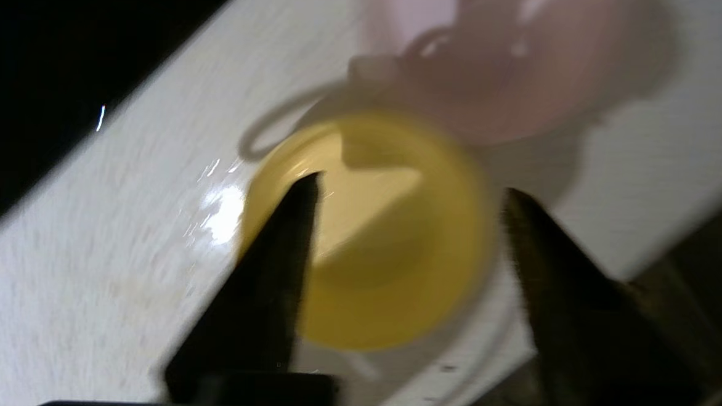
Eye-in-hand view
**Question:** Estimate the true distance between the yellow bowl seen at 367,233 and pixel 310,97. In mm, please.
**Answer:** Straight line: 81 mm.

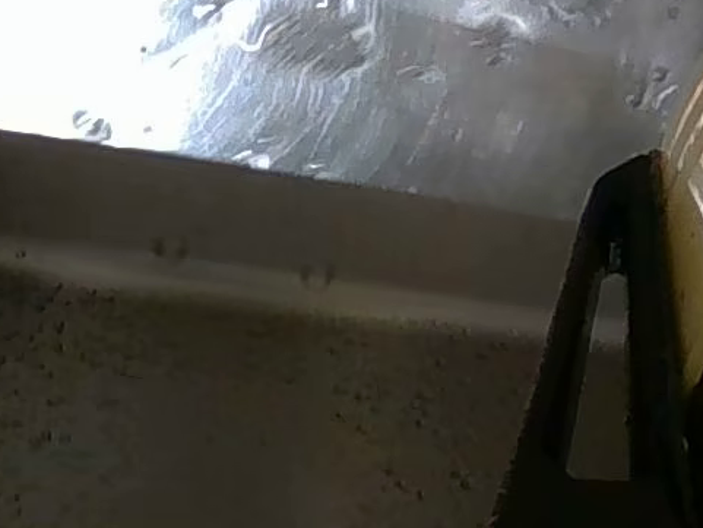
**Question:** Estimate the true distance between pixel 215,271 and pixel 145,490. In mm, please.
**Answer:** Straight line: 93 mm.

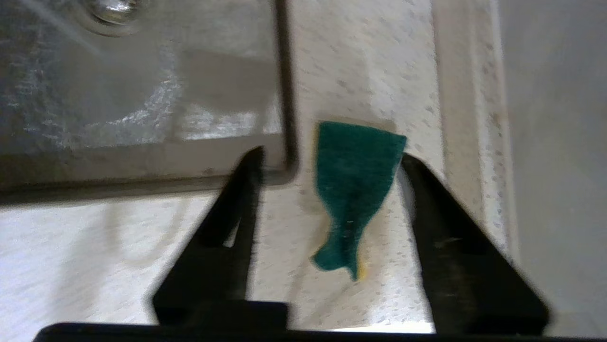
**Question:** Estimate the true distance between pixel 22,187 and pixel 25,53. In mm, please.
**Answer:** Straight line: 98 mm.

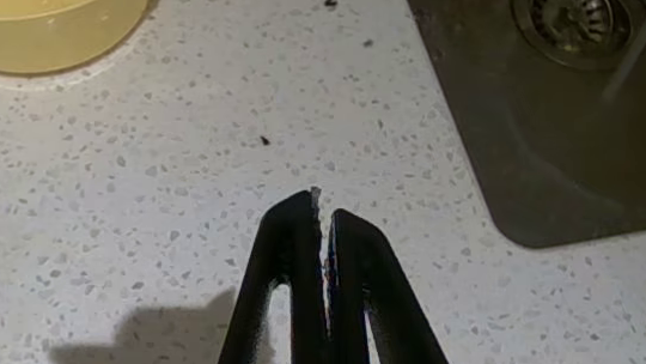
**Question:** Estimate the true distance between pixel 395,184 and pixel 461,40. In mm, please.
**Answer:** Straight line: 370 mm.

